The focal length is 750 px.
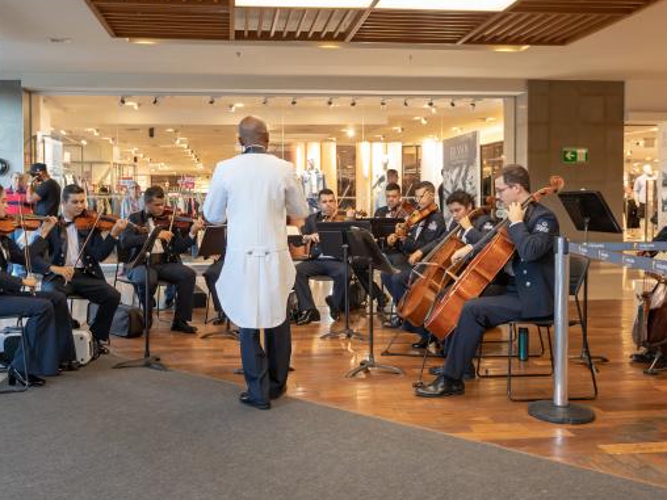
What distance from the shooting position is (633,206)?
59.4 feet

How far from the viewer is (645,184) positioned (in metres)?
16.7

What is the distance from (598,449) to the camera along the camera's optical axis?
128 inches

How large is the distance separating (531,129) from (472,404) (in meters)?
6.81

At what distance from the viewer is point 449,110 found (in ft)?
36.5

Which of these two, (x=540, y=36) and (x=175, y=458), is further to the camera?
(x=540, y=36)

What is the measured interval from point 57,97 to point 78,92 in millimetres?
524

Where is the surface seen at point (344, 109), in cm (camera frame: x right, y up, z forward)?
(17, 208, 1107)

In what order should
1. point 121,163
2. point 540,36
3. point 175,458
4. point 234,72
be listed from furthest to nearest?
point 121,163, point 234,72, point 540,36, point 175,458

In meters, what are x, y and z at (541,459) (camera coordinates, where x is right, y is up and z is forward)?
(0.87, -0.88, 3.09)

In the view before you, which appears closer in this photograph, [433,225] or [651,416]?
[651,416]

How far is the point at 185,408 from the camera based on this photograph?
397 cm

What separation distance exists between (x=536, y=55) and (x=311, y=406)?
19.3 feet

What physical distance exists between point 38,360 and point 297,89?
5955 mm

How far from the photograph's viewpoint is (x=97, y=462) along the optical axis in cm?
312

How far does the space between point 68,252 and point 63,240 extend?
0.44 feet

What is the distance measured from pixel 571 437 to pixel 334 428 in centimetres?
111

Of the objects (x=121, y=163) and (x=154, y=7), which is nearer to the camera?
(x=154, y=7)

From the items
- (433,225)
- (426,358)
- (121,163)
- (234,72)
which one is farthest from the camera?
(121,163)

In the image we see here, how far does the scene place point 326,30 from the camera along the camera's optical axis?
23.1 feet

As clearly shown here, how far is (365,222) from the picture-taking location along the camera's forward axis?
6.15m

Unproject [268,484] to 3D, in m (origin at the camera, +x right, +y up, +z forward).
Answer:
(-0.25, -0.89, 2.84)

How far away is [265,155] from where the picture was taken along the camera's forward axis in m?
3.99
